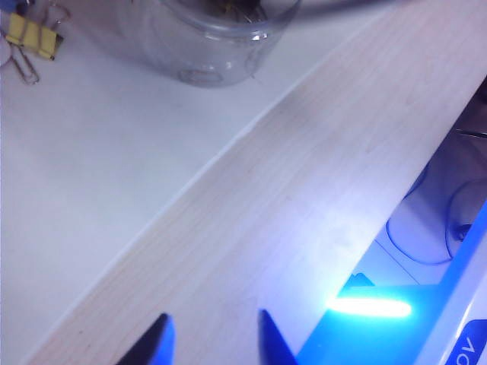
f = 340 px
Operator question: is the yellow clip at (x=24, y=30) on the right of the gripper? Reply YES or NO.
NO

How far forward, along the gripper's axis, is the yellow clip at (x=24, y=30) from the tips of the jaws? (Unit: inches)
roughly 5.9 inches

